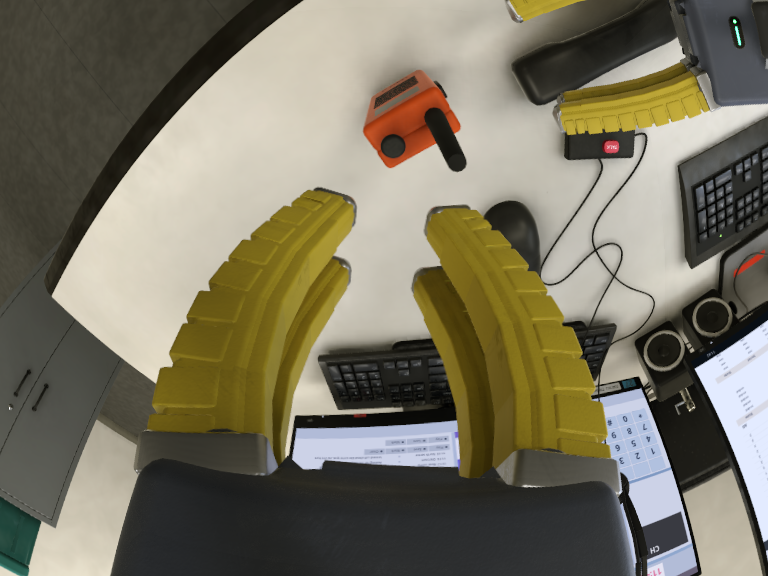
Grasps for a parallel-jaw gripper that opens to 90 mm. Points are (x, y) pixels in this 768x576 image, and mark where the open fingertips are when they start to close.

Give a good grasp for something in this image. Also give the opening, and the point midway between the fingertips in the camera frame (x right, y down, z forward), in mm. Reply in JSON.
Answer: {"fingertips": [[402, 170], [495, 118]], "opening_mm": 53, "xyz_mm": [31, -69, 161]}

